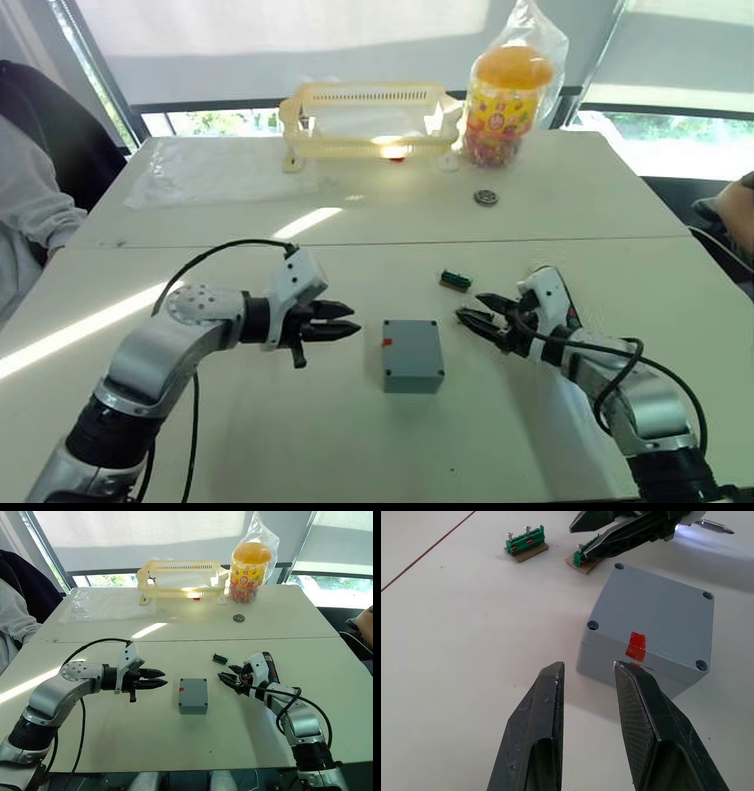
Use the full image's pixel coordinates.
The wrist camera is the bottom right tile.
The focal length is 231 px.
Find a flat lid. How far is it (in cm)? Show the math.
Location: (661, 615)
Endpoints: (598, 599), (712, 636)
Apparent size = √((712 − 598)² + (636 − 599)²) = 120 px
Physical size ≈ 7.5 cm
Depth = focal length × physical size ÷ apparent size = 231 × 7.5 ÷ 120 = 14.4 cm
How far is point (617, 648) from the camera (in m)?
0.141
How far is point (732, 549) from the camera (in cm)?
29.3
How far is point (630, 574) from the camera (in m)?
0.168
